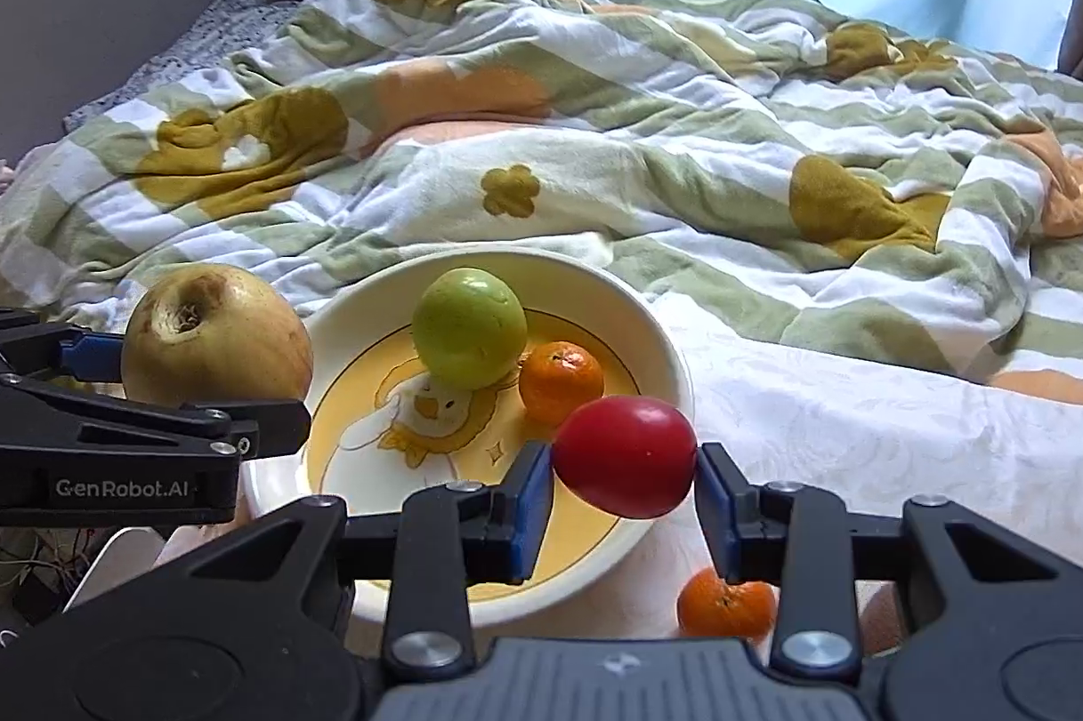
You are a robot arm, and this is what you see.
Question: How far is the green apple at pixel [469, 321] away from the large yellow apple at pixel [212, 333]?
Options: 0.03 m | 0.06 m | 0.12 m | 0.02 m
Answer: 0.12 m

Question: Set the gripper width for the green apple at pixel [469, 321]: how wide is it?
Options: 0.05 m | 0.03 m
Answer: 0.05 m

Question: In the real world, how wide is the small red tomato at pixel [622, 453]?
Options: 0.08 m | 0.13 m | 0.03 m | 0.05 m
Answer: 0.03 m

